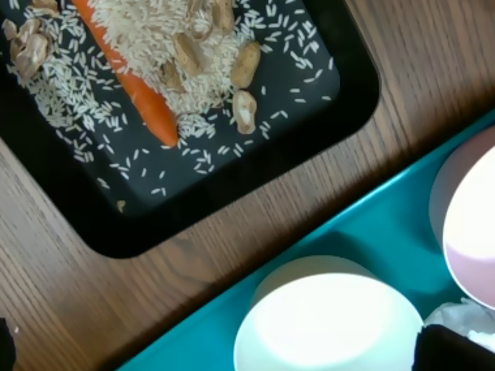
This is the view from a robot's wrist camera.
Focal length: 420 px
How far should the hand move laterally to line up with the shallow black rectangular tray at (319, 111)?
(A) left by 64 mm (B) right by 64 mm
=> (B) right by 64 mm
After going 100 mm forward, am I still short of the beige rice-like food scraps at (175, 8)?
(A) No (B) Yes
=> (B) Yes
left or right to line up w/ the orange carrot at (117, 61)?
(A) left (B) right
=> (A) left
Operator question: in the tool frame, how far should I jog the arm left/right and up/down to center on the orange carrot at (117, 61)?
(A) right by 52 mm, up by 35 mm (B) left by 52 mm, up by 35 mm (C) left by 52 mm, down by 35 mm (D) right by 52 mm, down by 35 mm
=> (B) left by 52 mm, up by 35 mm
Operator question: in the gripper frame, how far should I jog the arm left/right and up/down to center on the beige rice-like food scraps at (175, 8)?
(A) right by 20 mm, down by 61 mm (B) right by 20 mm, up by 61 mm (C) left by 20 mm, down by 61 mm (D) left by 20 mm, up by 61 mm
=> (D) left by 20 mm, up by 61 mm
